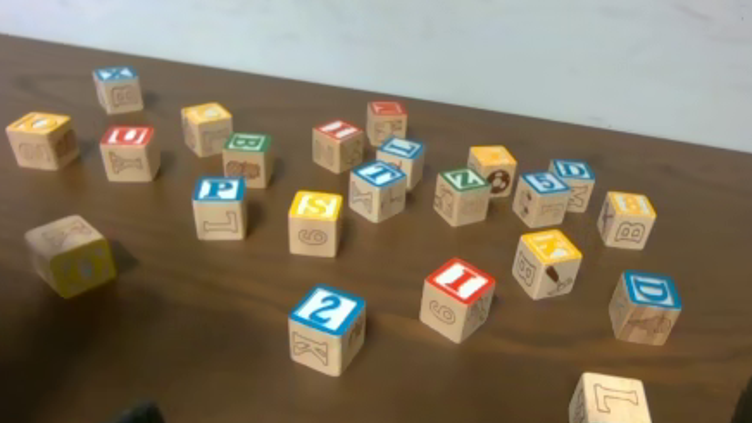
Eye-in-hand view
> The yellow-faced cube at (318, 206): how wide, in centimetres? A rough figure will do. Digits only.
3
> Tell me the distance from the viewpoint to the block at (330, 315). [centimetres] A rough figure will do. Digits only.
28
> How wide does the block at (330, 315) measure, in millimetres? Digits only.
39
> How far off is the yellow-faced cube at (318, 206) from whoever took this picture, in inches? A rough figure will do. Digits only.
14
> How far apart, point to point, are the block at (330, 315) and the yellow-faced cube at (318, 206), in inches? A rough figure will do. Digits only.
4
